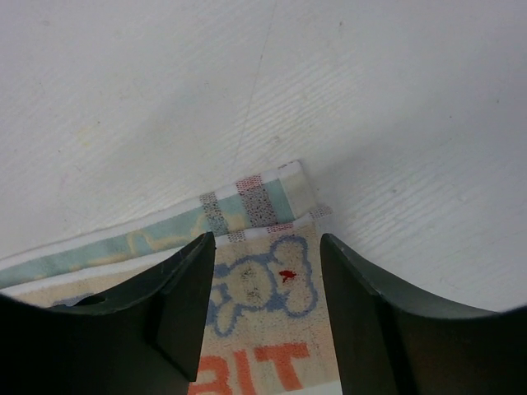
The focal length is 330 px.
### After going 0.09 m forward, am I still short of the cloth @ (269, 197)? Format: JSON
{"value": false}

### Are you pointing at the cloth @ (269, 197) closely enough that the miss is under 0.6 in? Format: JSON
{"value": false}

